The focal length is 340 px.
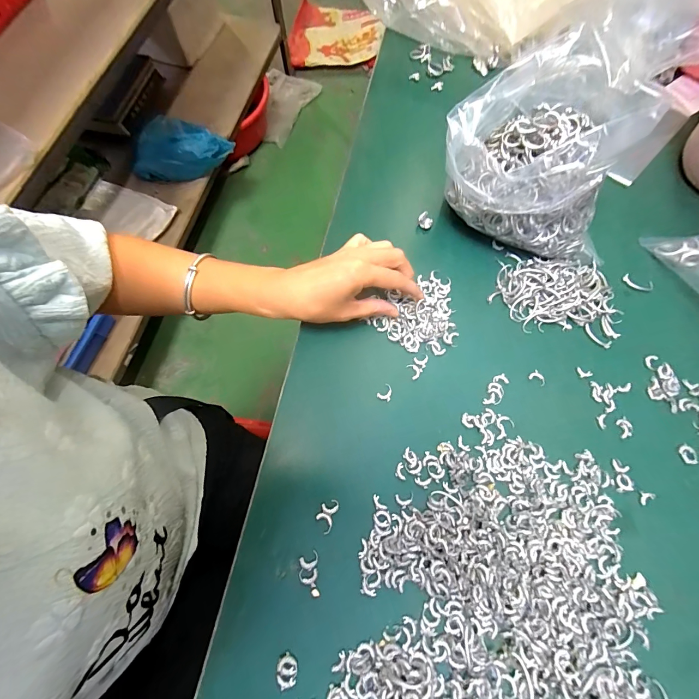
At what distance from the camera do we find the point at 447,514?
28.6 centimetres

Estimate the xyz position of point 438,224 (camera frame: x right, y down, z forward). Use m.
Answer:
(0.101, -0.141, 0.389)

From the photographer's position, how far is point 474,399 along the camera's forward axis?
321mm

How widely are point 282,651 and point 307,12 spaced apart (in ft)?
6.712

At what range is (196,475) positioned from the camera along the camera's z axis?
0.388m

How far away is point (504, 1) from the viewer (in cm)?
44.8

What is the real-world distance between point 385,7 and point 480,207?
35.0cm

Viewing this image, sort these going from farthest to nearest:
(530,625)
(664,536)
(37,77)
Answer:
1. (37,77)
2. (664,536)
3. (530,625)

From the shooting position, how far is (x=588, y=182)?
0.299m

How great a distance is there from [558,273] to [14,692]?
1.552 feet

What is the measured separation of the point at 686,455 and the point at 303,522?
1.125 feet

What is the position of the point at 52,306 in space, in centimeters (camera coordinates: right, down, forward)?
(-18.0, -2.6, 20.8)

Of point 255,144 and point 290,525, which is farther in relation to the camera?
point 255,144

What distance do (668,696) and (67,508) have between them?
421 millimetres

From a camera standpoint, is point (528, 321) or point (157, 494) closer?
point (157, 494)

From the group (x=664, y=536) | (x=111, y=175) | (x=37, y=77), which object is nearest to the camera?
(x=664, y=536)

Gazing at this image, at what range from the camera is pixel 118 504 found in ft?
0.706

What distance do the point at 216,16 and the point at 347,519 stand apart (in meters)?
1.642

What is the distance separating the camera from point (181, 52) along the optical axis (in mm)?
1275

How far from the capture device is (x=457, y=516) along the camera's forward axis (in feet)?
0.940

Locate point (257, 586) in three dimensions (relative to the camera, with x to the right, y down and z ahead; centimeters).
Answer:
(-7.2, 18.6, 27.0)

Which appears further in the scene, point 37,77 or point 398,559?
point 37,77

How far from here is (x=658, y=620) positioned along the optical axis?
266 millimetres
